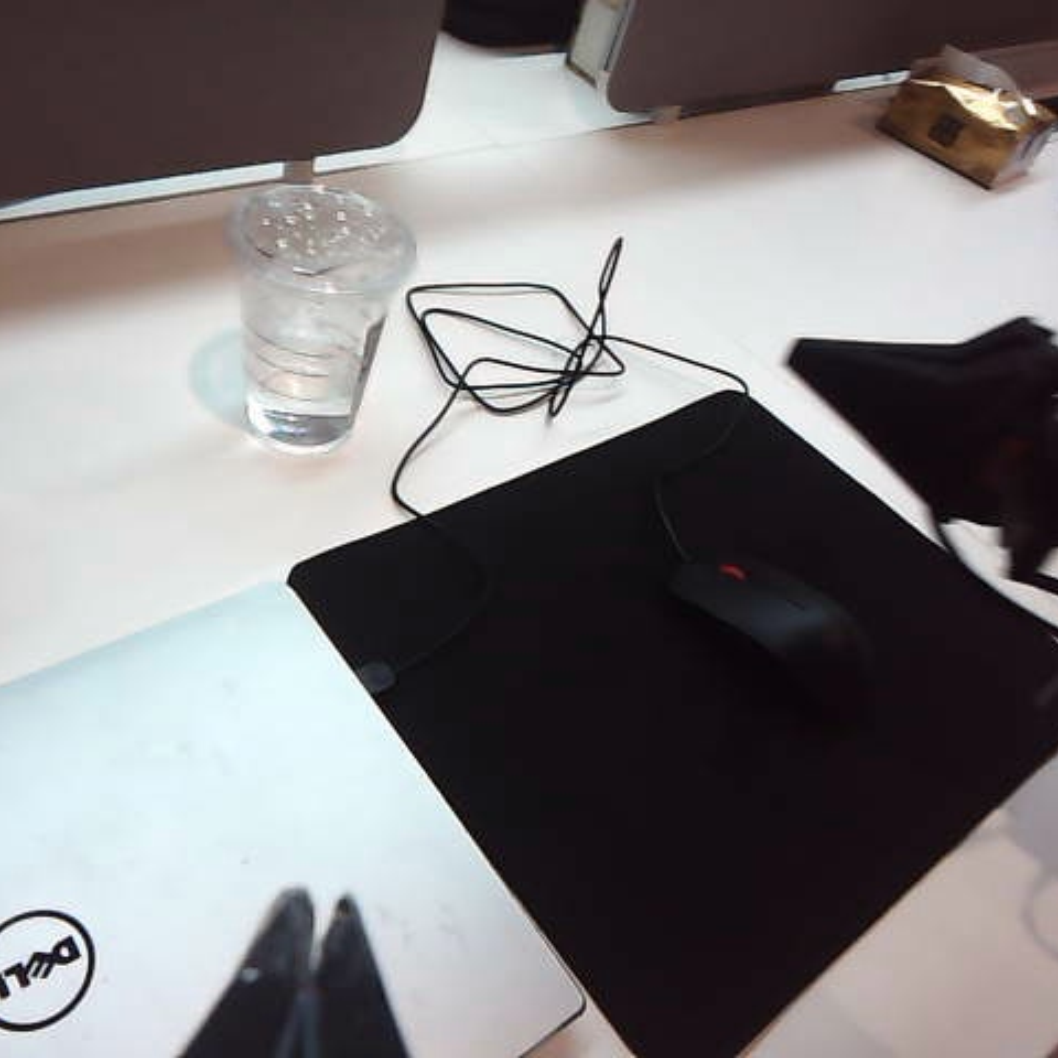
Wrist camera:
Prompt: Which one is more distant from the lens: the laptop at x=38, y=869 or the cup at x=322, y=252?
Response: cup

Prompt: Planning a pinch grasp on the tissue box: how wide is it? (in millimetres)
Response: 141

